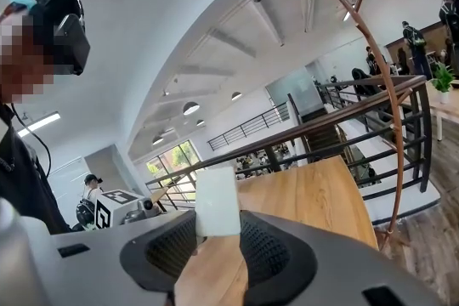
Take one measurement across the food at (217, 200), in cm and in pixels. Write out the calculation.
True span: about 3.9 cm
Edges: (194, 202), (238, 200)
Span in the image = sqrt((238 - 194)^2 + (202 - 200)^2) = 44 px
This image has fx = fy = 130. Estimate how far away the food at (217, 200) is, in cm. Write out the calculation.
Distance = focal length * true span / span in the image = 130 * 3.9 / 44 = 11.5 cm
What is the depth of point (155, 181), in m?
2.588
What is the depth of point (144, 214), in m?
0.187
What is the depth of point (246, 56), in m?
4.277
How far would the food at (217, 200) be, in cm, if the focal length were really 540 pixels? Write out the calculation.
Distance = focal length * true span / span in the image = 540 * 3.9 / 44 = 47.9 cm
